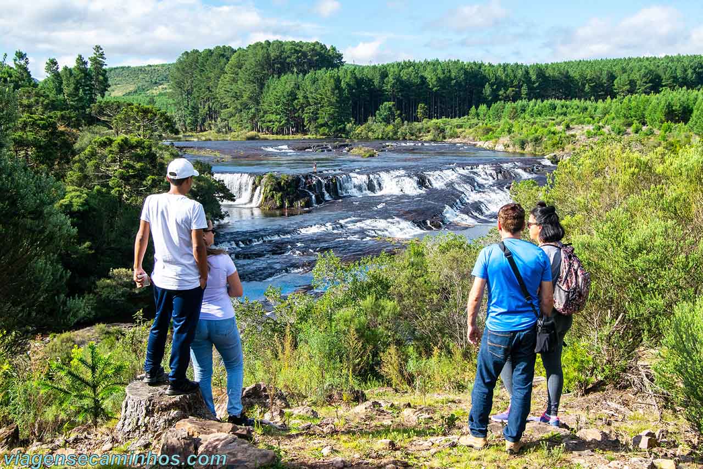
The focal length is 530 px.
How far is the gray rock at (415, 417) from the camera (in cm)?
562.9
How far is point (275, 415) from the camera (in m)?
5.602
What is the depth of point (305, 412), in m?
5.750
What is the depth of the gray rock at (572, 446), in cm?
455.9
